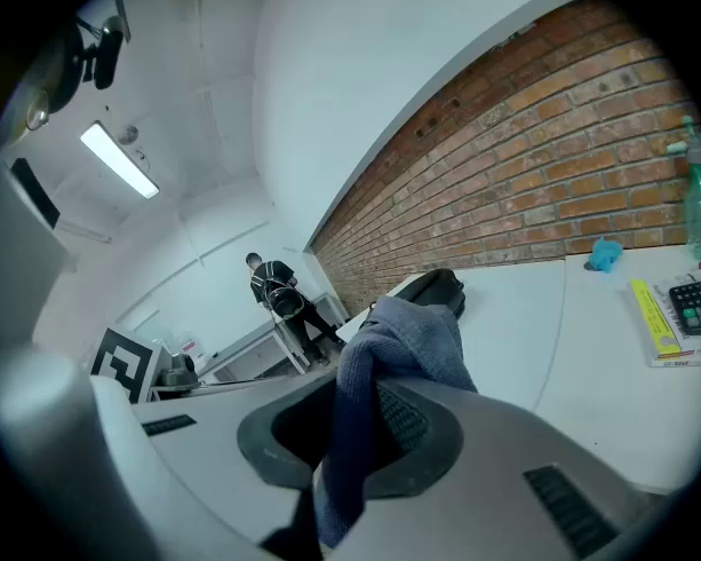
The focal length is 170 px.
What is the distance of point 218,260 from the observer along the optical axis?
2.32 meters

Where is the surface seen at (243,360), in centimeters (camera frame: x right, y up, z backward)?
(-171.2, -125.7, -234.0)

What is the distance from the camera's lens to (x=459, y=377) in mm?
88

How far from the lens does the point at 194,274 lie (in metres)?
2.16

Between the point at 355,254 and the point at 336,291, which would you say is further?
the point at 336,291

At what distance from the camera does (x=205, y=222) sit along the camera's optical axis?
2.26 m

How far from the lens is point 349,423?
0.08m

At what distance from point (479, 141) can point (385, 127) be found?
1.139 ft

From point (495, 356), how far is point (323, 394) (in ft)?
1.27

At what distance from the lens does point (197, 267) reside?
7.154 feet

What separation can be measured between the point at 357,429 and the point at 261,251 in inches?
115.10

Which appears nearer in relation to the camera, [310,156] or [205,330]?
[310,156]

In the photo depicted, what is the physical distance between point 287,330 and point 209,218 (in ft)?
7.37

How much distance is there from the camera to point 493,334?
0.33 metres

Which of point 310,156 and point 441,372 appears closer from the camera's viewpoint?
point 441,372

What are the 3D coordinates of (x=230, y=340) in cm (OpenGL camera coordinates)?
(-186.0, -92.2, -227.7)

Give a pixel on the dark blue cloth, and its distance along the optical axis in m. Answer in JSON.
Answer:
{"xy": [401, 332], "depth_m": 0.101}

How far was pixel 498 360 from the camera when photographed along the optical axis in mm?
267
